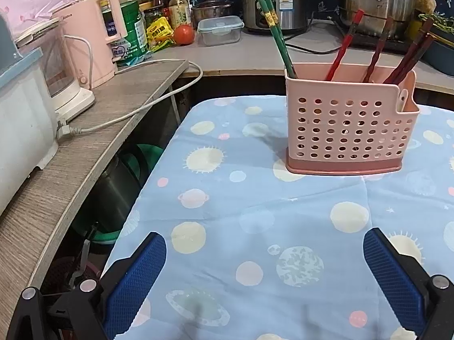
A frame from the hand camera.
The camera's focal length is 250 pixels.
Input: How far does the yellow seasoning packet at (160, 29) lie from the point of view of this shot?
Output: 78.3 centimetres
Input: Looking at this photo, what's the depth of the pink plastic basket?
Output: 29.8 centimetres
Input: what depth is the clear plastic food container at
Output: 69.3 centimetres
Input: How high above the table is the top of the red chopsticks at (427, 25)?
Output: 22.7 centimetres
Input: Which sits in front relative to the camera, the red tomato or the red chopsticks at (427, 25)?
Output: the red chopsticks
